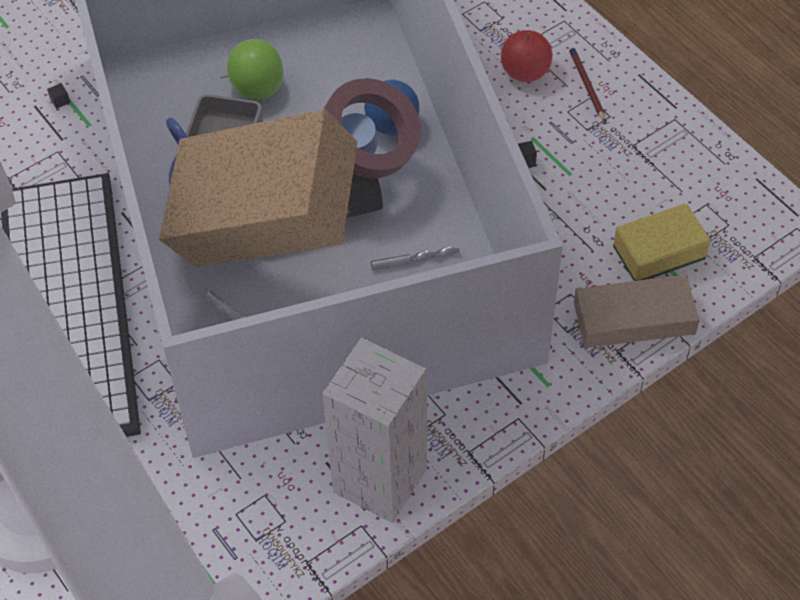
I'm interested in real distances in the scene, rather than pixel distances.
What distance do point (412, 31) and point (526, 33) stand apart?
0.463 ft

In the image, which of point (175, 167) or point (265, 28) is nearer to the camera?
point (175, 167)

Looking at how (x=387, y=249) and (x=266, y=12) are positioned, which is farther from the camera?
(x=266, y=12)

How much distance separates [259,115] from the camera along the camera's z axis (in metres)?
1.868

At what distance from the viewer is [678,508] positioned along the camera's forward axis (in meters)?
2.492

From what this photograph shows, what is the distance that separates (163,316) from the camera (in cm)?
148.0

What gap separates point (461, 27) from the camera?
66.36 inches

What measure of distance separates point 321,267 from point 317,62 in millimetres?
317

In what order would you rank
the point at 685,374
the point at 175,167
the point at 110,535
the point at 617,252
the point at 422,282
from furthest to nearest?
1. the point at 685,374
2. the point at 617,252
3. the point at 175,167
4. the point at 422,282
5. the point at 110,535

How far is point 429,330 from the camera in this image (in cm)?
157.5

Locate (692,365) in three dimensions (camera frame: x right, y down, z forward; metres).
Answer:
(0.499, 0.112, 2.642)

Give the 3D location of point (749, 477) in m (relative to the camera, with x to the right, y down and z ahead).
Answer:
(0.569, 0.289, 2.521)

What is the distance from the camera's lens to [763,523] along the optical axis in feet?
8.121

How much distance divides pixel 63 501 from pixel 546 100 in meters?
1.116

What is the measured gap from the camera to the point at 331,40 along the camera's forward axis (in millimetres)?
1973

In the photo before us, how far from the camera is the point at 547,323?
1633mm

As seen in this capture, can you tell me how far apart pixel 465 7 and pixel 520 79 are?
6.22 inches
